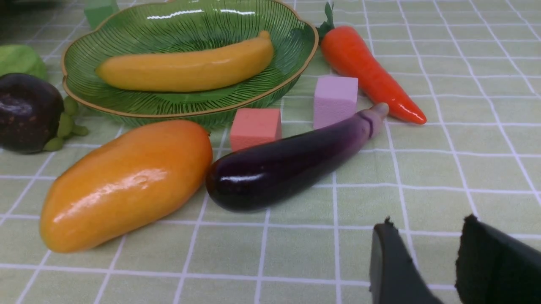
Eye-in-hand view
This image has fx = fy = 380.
camera to the spot at pixel x=431, y=145 distance pls
Answer in centimeters.
around 31 centimetres
Can you tell me whether the spot at pixel x=481, y=156 or the spot at pixel x=91, y=204 is closer to the camera?
the spot at pixel x=91, y=204
Tell me the distance from the camera to the spot at pixel x=318, y=285. Answer in centimeters.
around 23 centimetres
i need the depth for the spot at pixel x=396, y=130
Answer in centimeters.
around 33 centimetres
What depth does the camera see the spot at pixel x=205, y=268 at, in centimeters?
around 24 centimetres
From where this photo was taken, how far away is the spot at pixel x=340, y=263, in centimeters?
around 24 centimetres
